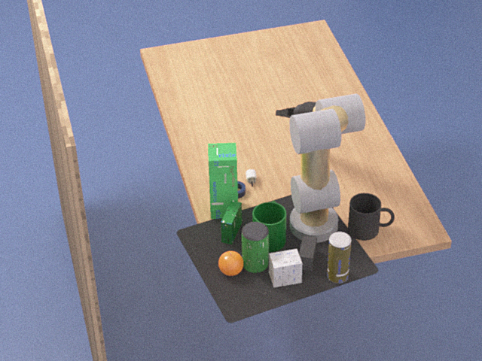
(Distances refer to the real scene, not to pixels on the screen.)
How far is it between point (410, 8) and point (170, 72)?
68.26 inches

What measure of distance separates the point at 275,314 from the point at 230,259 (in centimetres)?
81.8

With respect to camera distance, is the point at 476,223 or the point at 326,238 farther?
the point at 476,223

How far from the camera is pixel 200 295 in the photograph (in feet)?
11.772

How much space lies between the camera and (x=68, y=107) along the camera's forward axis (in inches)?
170.38

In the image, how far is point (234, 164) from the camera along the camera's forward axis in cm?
281.2

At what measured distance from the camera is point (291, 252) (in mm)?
2744

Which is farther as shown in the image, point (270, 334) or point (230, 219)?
point (270, 334)

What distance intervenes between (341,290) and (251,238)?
3.146 feet

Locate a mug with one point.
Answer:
[273, 222]

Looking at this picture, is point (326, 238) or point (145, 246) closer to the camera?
point (326, 238)

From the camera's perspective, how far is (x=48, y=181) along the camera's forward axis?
4.006m

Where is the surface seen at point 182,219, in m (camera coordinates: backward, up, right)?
(-3.852, -0.134, -0.202)

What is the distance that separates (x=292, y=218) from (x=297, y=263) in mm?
199

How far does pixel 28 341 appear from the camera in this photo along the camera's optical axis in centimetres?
345.4

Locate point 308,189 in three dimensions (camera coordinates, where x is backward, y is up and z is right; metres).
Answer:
(-2.777, -0.022, 0.168)

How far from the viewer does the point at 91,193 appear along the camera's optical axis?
3.955 metres

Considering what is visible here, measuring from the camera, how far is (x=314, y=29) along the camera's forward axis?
3.589 m
